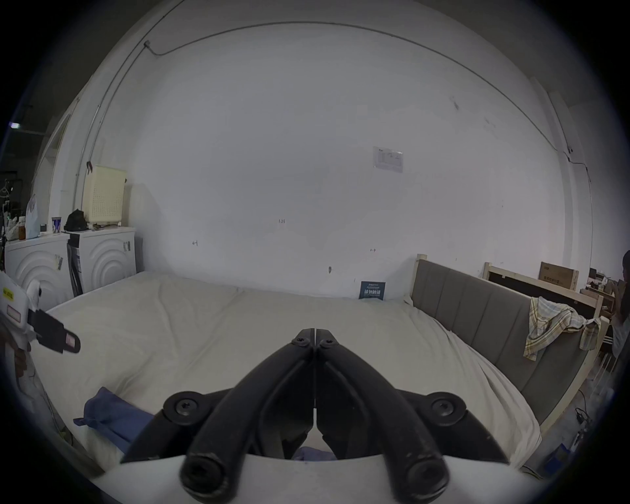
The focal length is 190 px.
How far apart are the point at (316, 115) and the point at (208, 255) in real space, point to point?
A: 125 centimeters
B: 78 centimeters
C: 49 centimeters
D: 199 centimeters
A
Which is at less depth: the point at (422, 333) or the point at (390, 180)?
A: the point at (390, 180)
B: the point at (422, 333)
B
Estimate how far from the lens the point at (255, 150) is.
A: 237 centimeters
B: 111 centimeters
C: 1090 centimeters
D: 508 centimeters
B
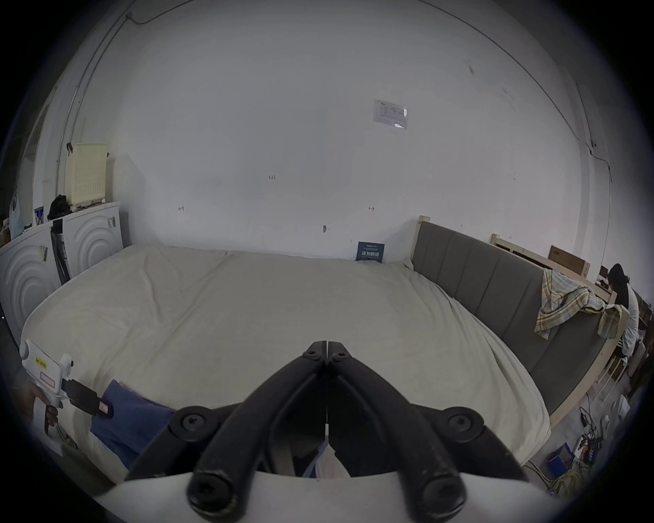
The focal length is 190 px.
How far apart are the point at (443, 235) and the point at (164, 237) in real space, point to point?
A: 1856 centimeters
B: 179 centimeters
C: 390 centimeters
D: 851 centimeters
B
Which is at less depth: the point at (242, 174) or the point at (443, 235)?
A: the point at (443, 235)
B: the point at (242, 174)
A
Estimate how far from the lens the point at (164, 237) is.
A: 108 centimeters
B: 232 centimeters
A
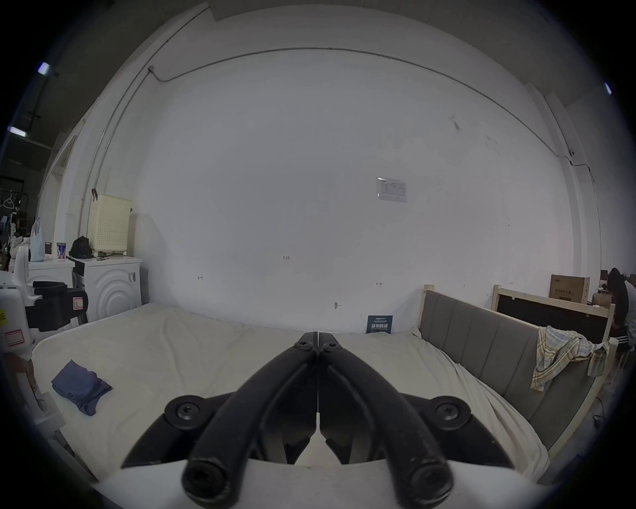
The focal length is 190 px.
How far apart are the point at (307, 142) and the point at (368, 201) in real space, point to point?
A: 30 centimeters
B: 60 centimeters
B
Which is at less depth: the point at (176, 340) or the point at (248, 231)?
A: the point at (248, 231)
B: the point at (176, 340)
B
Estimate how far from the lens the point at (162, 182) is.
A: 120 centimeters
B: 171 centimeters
A
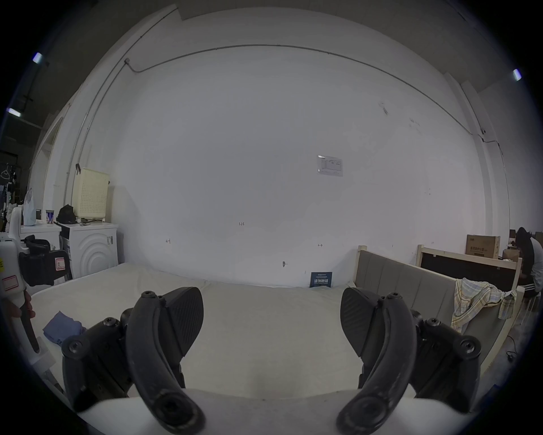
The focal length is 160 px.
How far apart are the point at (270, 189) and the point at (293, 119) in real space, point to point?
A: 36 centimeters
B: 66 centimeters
B
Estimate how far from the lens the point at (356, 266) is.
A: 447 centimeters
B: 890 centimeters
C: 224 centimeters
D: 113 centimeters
D
